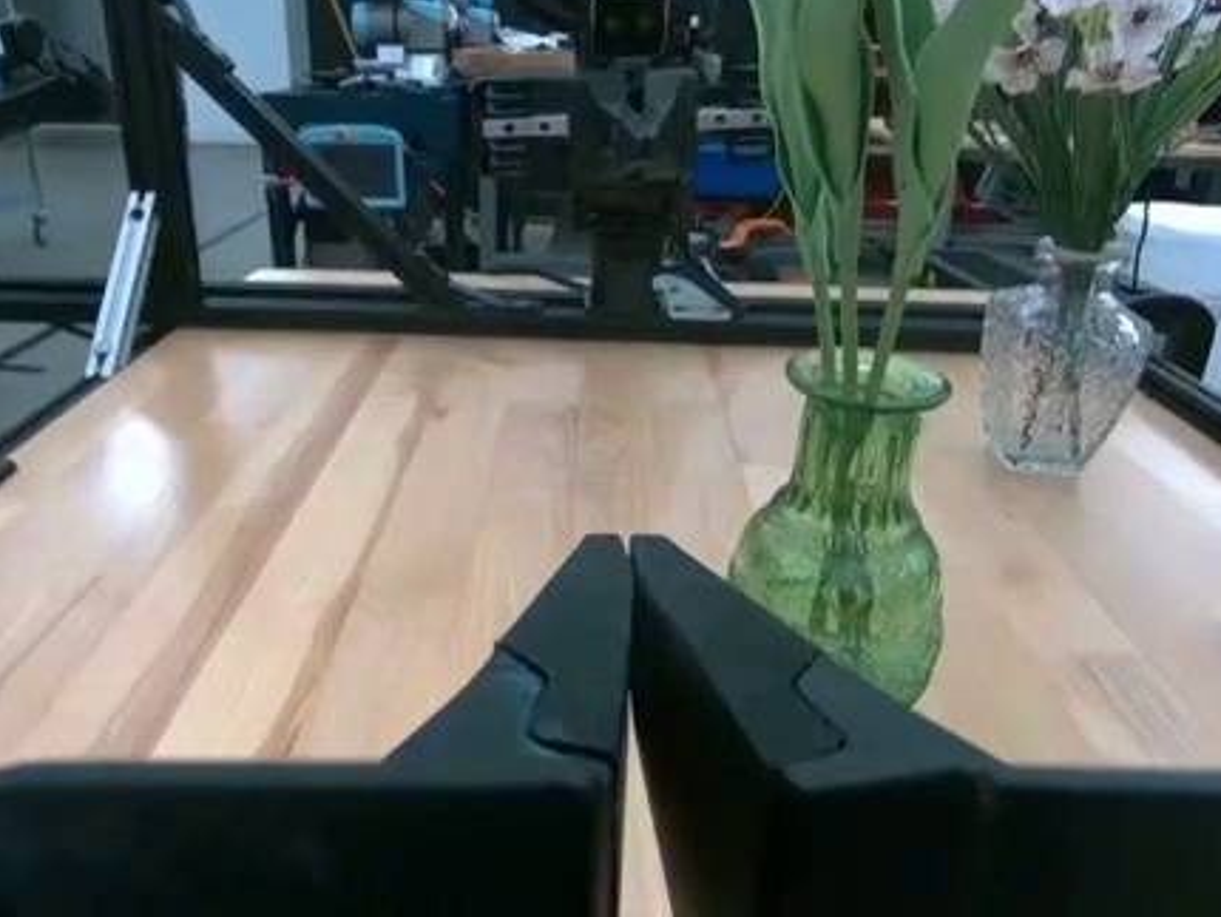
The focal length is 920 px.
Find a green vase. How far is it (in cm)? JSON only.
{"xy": [833, 563], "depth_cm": 29.0}
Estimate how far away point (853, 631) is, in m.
0.287
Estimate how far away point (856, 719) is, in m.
0.063
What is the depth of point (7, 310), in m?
0.742
